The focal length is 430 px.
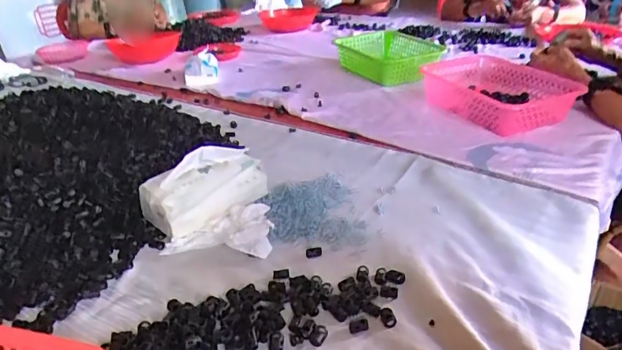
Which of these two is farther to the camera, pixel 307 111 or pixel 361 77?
pixel 361 77

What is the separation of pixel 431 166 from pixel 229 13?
1.014m

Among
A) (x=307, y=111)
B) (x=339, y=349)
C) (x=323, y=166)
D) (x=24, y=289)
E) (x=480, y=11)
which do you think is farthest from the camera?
(x=480, y=11)

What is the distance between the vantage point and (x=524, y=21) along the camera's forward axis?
1.624m

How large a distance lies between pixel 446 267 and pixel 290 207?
232 millimetres

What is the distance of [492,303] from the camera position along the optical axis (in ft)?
1.562

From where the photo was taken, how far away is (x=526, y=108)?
83.7 centimetres

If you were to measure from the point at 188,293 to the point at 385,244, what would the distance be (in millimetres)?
252

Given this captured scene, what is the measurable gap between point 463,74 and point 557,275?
711mm

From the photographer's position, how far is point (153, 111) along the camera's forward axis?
83.9 centimetres

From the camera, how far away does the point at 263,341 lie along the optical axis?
17.05 inches

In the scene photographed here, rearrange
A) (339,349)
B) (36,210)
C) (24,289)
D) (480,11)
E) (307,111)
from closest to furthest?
(339,349), (24,289), (36,210), (307,111), (480,11)

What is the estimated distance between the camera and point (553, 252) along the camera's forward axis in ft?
1.829

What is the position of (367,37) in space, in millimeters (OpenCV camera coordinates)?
(205, -503, 1591)

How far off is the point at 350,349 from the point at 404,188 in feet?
1.086

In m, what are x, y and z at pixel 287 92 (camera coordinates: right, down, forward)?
(-0.056, -0.201, 1.059)

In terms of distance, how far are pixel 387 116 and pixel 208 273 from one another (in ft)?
2.017

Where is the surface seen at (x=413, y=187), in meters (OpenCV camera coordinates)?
(0.166, 0.020, 0.705)

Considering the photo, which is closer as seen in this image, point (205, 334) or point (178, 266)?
point (205, 334)

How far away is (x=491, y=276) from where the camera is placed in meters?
0.518

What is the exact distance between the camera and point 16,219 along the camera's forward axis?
542 millimetres

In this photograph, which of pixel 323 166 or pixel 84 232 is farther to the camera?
pixel 323 166

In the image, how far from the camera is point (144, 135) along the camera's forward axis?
2.401 ft
